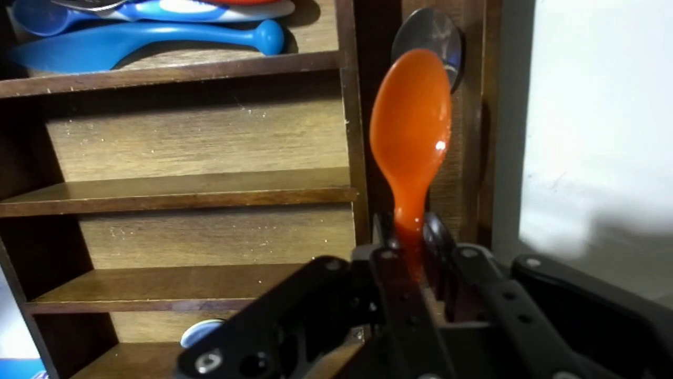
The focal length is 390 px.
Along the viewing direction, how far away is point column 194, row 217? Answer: 280 millimeters
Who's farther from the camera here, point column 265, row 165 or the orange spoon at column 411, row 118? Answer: Point column 265, row 165
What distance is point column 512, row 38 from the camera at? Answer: 229 millimeters
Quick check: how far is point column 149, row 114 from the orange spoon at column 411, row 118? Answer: 188 millimeters
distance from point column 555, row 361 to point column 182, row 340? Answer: 295 millimeters
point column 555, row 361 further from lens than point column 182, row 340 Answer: No
